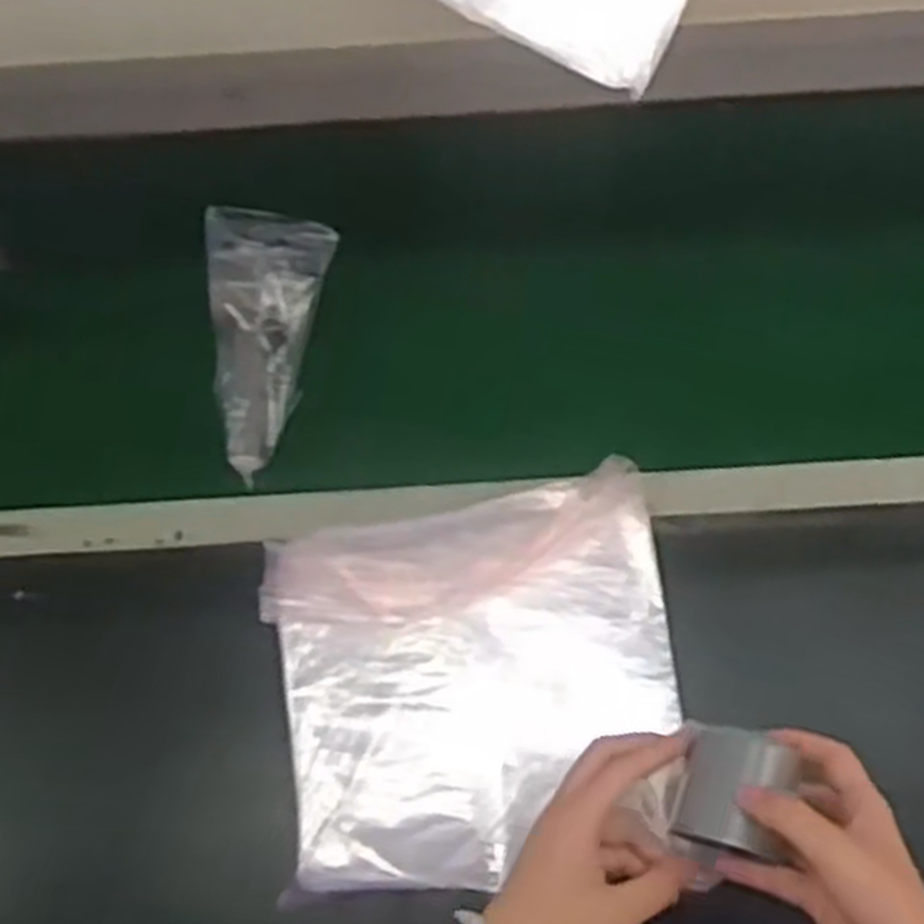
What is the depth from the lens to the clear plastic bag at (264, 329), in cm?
80.2
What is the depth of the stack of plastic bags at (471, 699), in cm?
75.3
